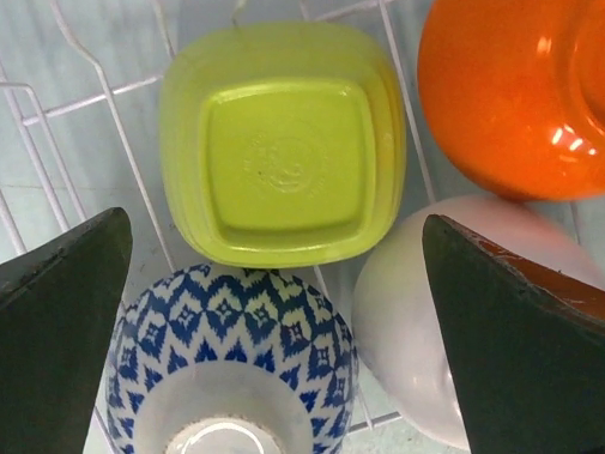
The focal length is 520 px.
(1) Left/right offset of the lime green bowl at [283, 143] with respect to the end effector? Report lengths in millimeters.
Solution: 3 mm to the right, roughly.
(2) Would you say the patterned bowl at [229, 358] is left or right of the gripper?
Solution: Looks like left.
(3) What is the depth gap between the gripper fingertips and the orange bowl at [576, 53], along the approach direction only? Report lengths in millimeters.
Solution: It's 49 mm.
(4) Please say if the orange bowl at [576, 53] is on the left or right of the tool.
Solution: Hmm, right.
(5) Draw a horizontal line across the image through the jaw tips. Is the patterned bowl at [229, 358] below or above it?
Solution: In the image, the patterned bowl at [229, 358] is below the jaw tips.
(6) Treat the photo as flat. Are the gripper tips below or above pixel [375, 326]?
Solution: The gripper tips appear above pixel [375, 326] in the photo.
